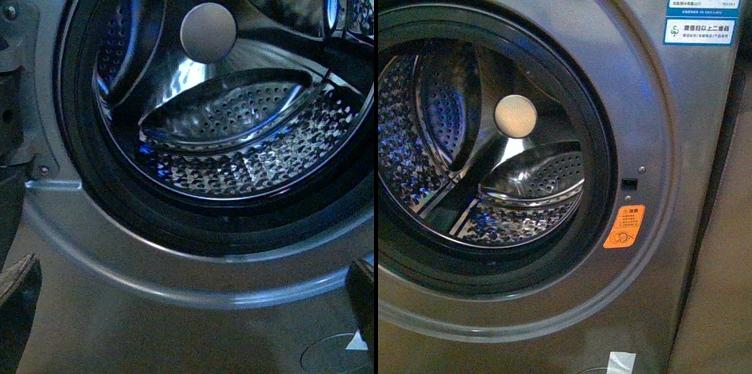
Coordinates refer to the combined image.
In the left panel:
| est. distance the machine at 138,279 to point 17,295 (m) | 0.385 |
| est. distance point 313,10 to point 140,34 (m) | 0.327 |
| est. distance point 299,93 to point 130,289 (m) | 0.574 |
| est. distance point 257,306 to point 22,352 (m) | 0.425 |
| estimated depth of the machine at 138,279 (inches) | 17.9 |
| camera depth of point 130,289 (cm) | 45.1 |
